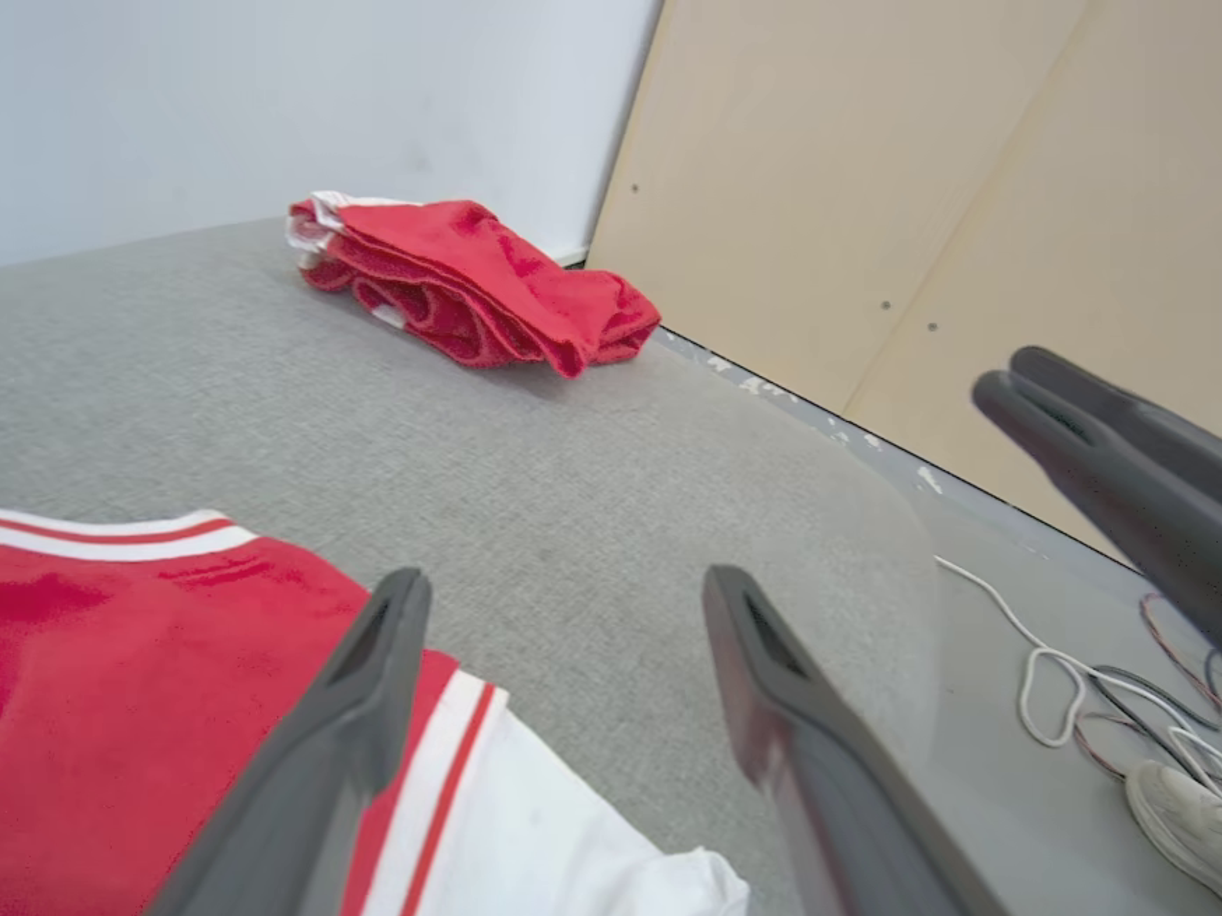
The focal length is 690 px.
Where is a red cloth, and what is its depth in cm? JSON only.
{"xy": [429, 260], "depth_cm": 32.9}
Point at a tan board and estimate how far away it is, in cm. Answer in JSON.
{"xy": [827, 109], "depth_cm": 107.8}
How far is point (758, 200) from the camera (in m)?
1.19
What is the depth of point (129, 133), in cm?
57.4
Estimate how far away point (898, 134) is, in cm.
104.9
